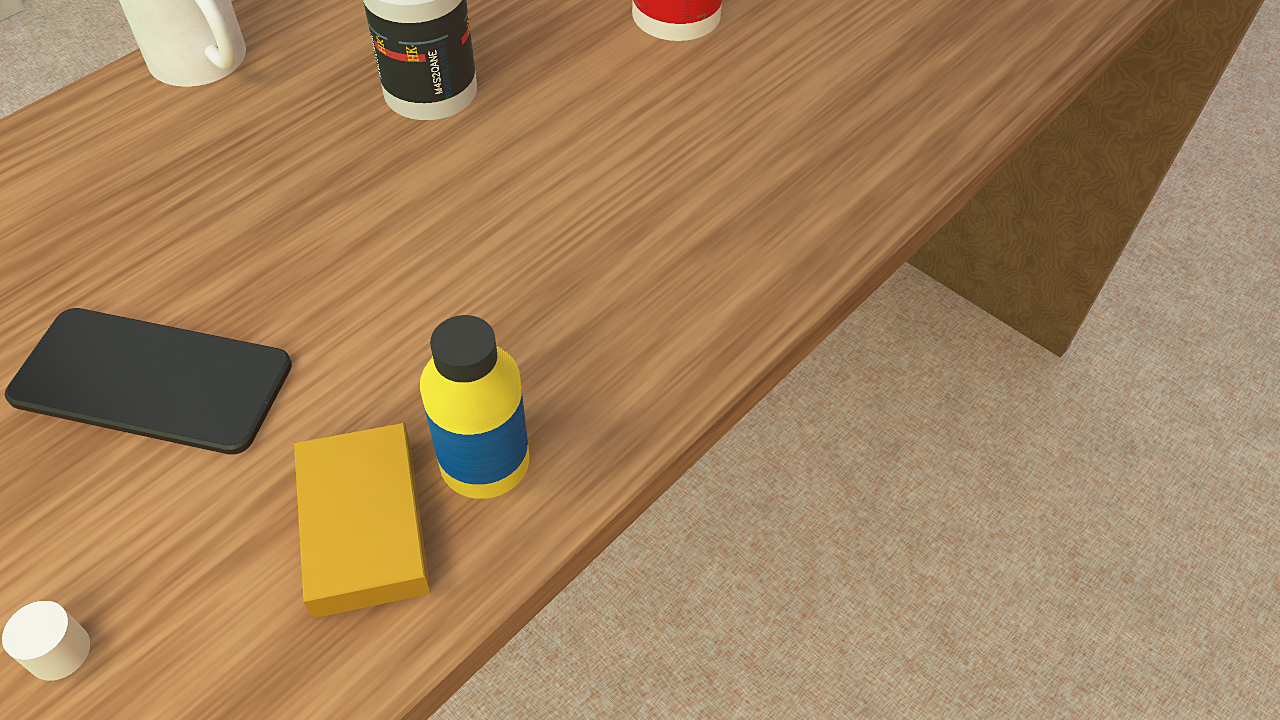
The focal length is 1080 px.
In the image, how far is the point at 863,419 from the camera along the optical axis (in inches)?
63.32

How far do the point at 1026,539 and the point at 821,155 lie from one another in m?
0.95

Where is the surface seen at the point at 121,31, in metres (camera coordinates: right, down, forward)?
(-1.021, -0.647, 2.118)

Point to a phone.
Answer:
(151, 380)

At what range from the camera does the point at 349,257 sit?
66.9 centimetres

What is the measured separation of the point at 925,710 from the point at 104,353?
1086 millimetres

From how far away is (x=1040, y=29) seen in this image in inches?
32.35

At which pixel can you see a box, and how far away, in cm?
(359,521), 53.7 cm

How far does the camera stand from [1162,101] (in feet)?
4.30

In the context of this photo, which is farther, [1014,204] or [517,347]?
[1014,204]

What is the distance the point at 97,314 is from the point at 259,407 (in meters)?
0.12

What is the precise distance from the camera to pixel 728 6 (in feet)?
2.73

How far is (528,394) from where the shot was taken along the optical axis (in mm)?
611

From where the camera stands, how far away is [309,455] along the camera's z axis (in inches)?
22.02

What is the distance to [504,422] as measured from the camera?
52.4cm

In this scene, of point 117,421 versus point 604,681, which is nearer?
point 117,421

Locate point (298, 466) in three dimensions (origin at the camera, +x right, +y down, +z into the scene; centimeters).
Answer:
(-17.6, 5.5, 55.5)

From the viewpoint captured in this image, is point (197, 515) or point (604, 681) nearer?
point (197, 515)

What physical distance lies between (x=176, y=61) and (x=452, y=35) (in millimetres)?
202
